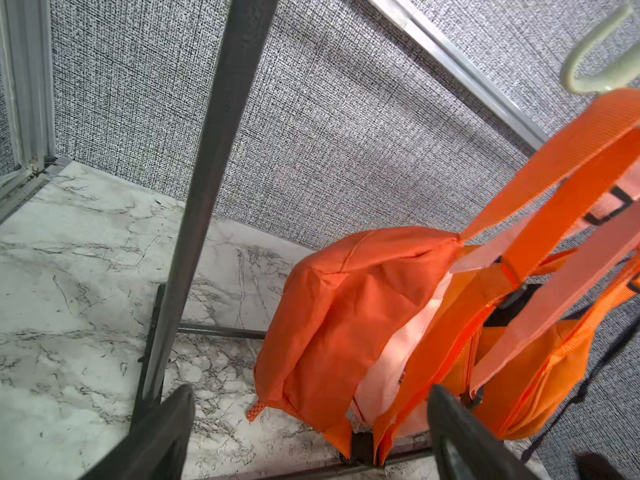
Let me know the depth of the surface at (466,59). Answer in millimetres. Return JSON.
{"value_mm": 484}

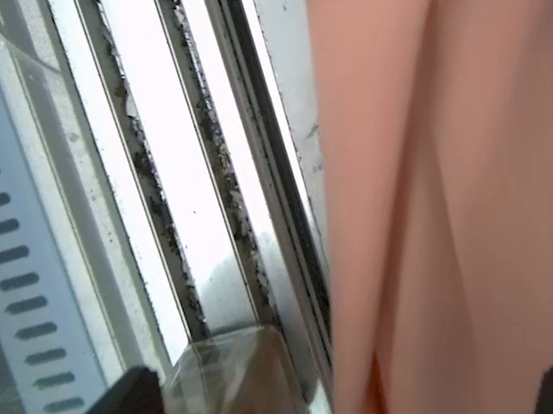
Let me know the depth of the surface at (203,166). Answer in millimetres. Return JSON.
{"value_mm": 210}

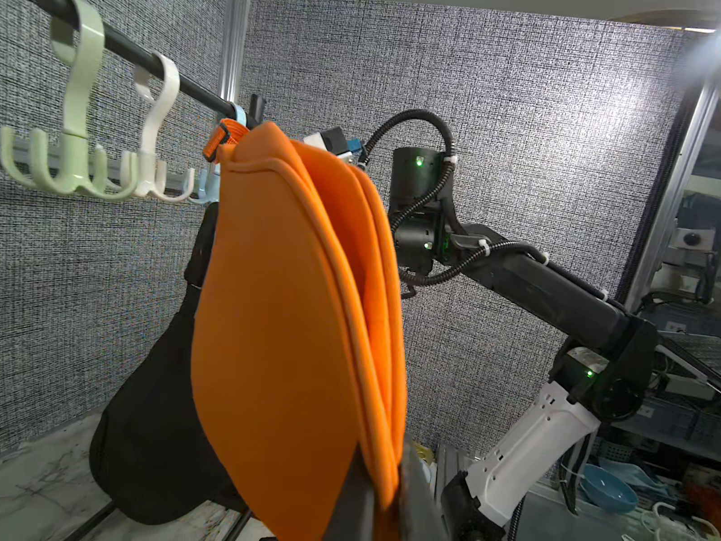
Let me know the depth of the surface at (580,240). Answer in millimetres. Return JSON.
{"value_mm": 620}

